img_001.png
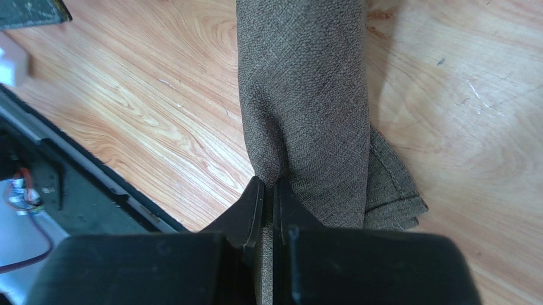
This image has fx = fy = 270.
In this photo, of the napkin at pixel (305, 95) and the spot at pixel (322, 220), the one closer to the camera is the napkin at pixel (305, 95).
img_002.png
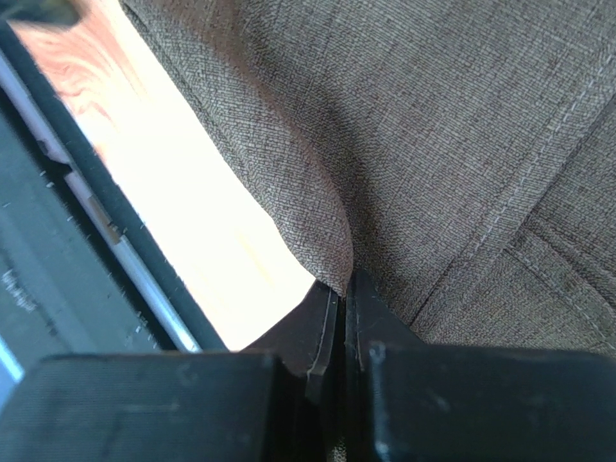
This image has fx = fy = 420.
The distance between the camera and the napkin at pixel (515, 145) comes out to 0.121m.
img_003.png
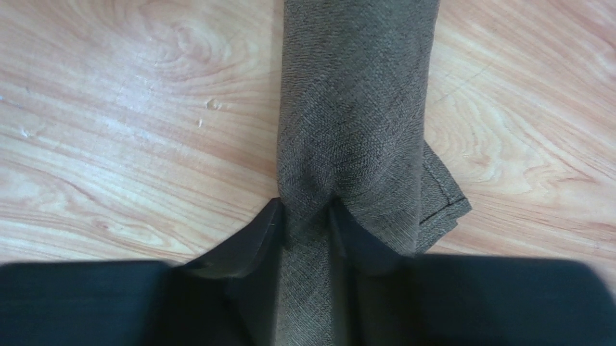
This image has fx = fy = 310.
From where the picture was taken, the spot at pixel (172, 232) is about 0.150m away.
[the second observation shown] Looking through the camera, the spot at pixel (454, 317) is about 0.141m away.
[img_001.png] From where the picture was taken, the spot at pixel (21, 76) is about 0.279m away.
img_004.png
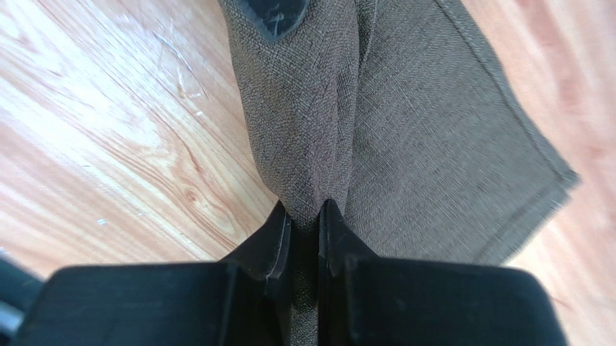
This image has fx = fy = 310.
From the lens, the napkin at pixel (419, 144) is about 0.166m away.
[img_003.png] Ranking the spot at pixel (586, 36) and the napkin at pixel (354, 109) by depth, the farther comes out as the spot at pixel (586, 36).
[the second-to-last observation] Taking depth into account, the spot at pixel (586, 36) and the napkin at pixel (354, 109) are 0.135m apart.
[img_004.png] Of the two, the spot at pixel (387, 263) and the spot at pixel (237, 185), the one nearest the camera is the spot at pixel (387, 263).
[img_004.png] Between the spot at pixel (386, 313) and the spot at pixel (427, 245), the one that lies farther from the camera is the spot at pixel (427, 245).
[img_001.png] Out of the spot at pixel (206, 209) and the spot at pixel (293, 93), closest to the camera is the spot at pixel (293, 93).
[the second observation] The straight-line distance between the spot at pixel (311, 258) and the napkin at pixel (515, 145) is 0.071m.
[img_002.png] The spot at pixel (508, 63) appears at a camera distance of 0.117m.
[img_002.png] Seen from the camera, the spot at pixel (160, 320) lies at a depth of 0.228m.
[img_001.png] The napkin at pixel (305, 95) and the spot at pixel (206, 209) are 0.141m apart.
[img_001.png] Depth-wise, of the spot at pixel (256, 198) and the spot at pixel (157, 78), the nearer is the spot at pixel (256, 198).
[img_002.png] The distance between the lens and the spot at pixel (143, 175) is 0.197m.
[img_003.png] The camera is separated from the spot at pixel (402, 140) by 0.138m.
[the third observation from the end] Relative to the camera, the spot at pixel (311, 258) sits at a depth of 0.122m.
